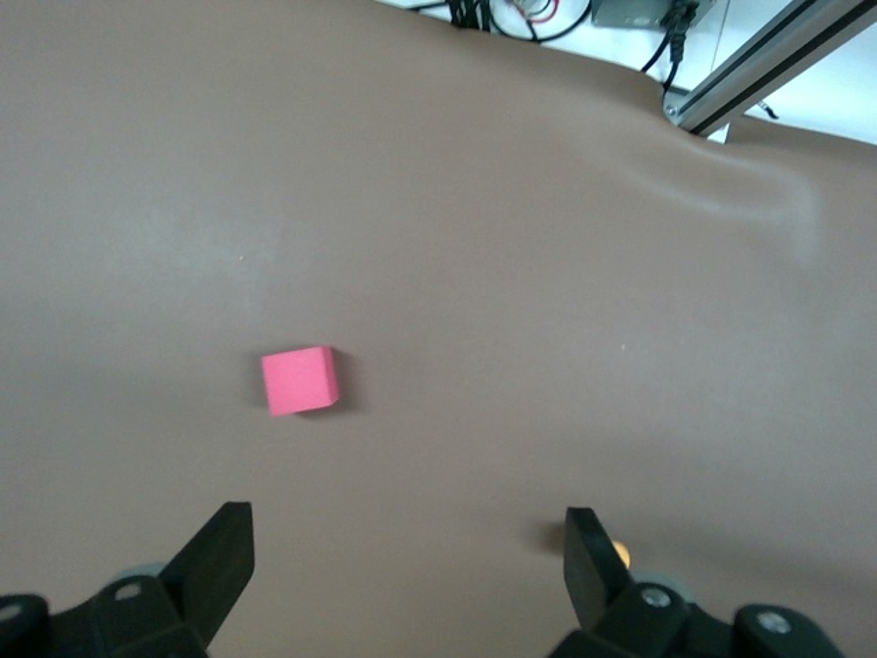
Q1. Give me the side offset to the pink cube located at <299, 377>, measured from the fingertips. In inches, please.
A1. Left by 5.1 in

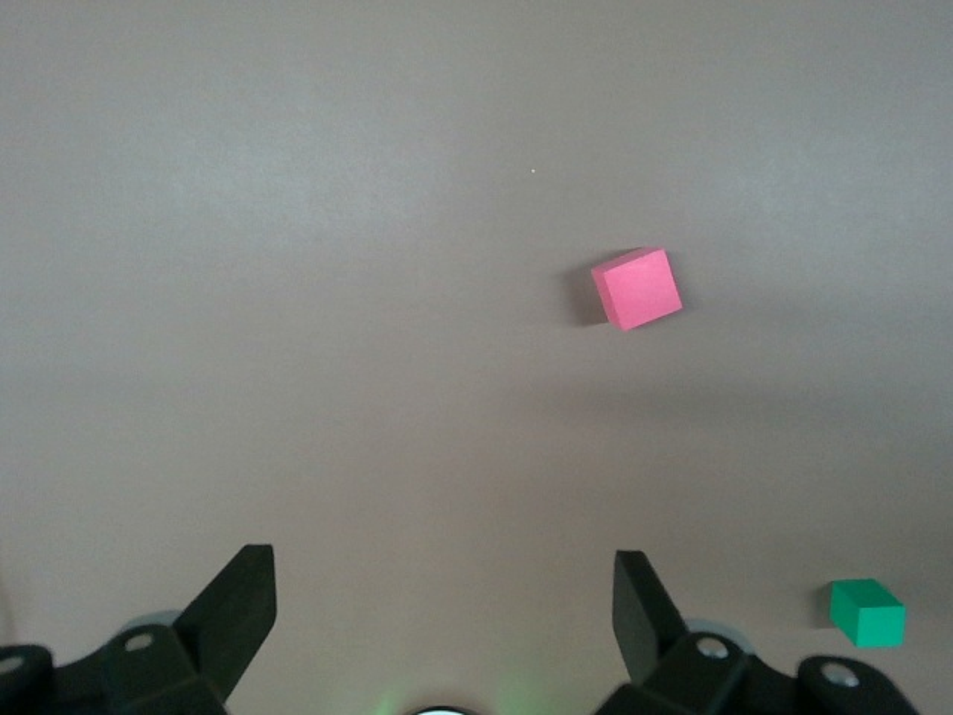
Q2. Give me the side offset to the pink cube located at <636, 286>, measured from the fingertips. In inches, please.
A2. Right by 6.0 in

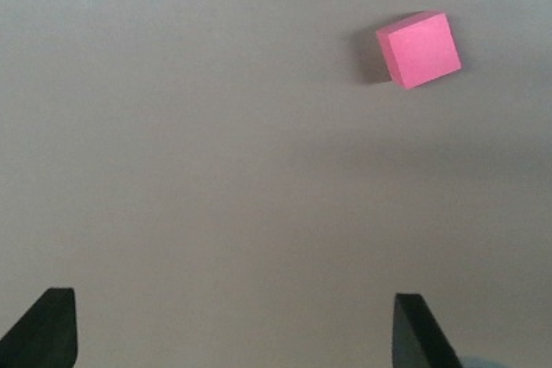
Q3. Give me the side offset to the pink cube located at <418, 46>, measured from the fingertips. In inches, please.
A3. Right by 6.2 in

